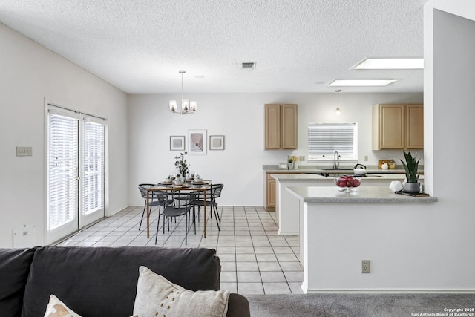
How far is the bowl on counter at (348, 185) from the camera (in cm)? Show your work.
Endpoints: (335, 182), (360, 184)
True size ≈ 25.0 cm
Size in the image = √((360 − 335)² + (184 − 182)²) = 25 px
Focal length ≈ 300 px
Depth = focal length × true size ÷ size in the image = 300 × 25.0 ÷ 25 = 300.0 cm
